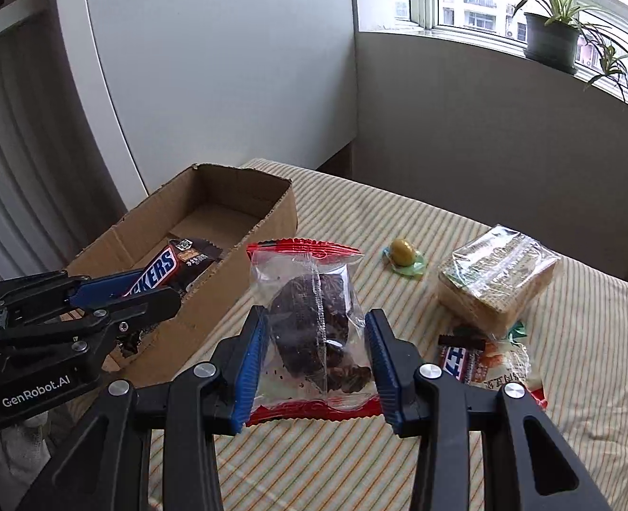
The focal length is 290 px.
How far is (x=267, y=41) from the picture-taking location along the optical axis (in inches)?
15.86

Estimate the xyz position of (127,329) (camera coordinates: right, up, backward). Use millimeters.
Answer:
(-89, -37, -116)

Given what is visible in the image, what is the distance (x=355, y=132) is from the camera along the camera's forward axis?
0.789m

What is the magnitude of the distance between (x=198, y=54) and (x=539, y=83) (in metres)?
0.679

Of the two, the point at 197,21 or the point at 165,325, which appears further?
the point at 197,21

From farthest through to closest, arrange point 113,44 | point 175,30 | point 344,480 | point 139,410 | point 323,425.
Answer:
point 175,30, point 113,44, point 323,425, point 344,480, point 139,410

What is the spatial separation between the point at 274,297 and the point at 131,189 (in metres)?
0.320

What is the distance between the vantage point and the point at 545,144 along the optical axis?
495 millimetres

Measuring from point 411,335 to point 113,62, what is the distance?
1.414 ft

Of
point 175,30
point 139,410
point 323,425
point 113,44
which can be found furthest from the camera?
point 175,30

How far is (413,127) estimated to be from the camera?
26.92 inches

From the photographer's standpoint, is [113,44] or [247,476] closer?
[247,476]

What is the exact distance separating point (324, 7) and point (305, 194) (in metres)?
0.459

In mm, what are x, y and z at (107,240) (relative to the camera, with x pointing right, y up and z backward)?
(-237, 14, -275)

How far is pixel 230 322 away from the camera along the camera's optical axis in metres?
0.257

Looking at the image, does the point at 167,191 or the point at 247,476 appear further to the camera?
the point at 167,191

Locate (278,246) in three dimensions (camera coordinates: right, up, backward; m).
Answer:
(-0.015, 0.004, -0.127)

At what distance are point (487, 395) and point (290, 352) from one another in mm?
67

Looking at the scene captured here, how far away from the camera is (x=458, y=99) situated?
1.851 feet

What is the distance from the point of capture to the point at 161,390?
0.070 meters

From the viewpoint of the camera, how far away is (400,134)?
2.366 ft

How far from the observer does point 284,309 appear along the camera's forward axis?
0.105 meters

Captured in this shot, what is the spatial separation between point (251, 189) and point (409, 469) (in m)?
0.325
